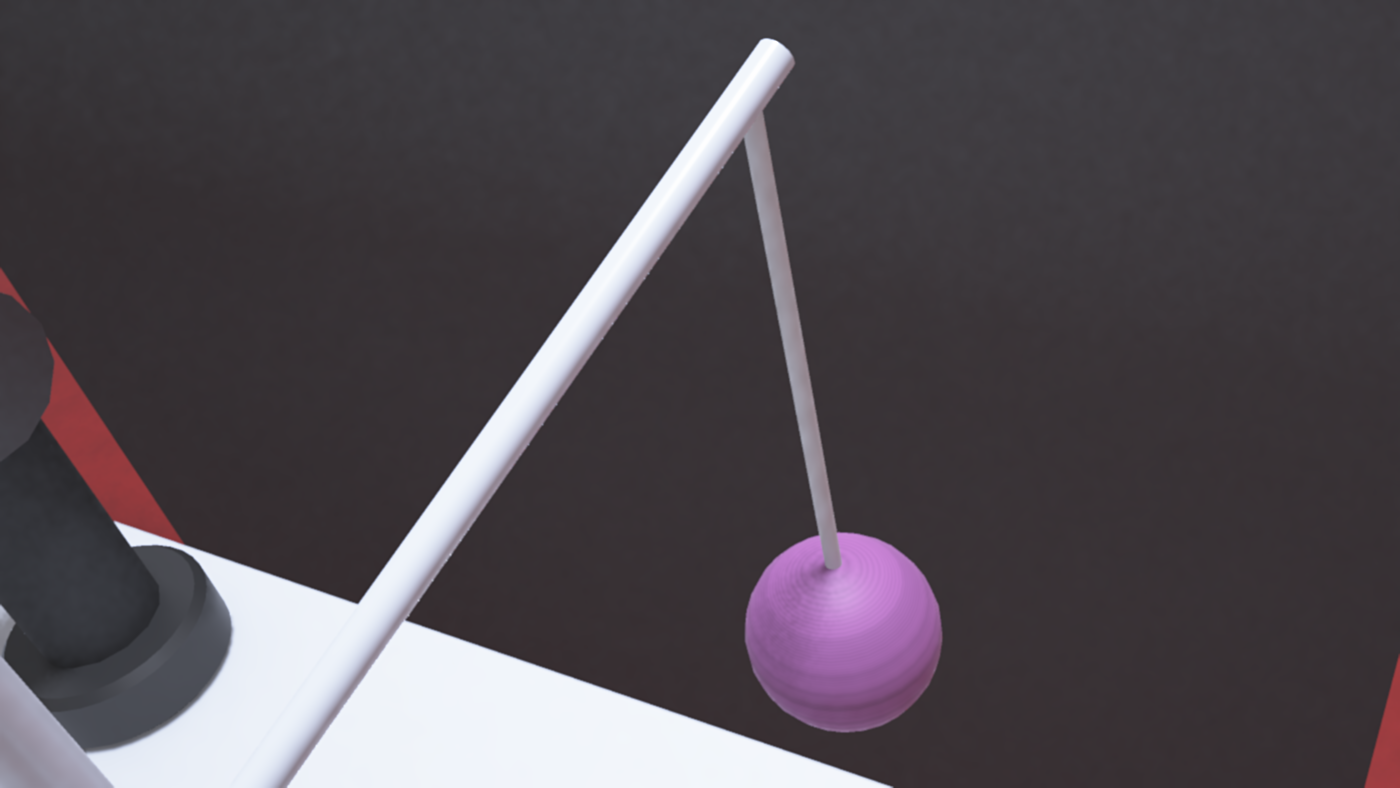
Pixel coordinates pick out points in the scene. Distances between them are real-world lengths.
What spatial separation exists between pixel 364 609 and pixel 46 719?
0.04m

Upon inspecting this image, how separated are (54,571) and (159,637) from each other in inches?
2.25

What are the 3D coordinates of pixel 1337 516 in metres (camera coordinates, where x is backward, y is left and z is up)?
(-0.640, -0.316, -0.061)

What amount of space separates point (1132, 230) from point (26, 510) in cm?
48.4

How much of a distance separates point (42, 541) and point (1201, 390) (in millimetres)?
523

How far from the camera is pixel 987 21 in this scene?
0.55 m

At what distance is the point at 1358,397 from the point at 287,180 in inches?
25.90

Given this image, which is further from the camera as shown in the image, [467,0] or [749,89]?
[467,0]

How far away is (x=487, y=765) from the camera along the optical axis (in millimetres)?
525

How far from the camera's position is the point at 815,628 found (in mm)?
264

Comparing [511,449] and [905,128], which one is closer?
[511,449]

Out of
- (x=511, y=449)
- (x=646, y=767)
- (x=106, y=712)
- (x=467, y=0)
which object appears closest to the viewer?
(x=511, y=449)

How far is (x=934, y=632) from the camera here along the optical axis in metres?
0.27

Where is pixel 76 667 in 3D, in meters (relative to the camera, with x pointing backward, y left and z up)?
(-0.561, 0.271, -0.119)

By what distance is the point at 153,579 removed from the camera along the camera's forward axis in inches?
23.07

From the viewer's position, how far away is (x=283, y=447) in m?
1.14

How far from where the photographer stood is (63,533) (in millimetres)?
526

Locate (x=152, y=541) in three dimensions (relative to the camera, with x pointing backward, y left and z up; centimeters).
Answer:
(-66.8, 28.3, -7.6)

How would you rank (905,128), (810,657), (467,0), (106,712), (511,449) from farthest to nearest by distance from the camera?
1. (467,0)
2. (905,128)
3. (106,712)
4. (810,657)
5. (511,449)

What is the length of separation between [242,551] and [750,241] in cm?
84.6

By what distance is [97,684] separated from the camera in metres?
0.55

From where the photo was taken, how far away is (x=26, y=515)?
511 mm
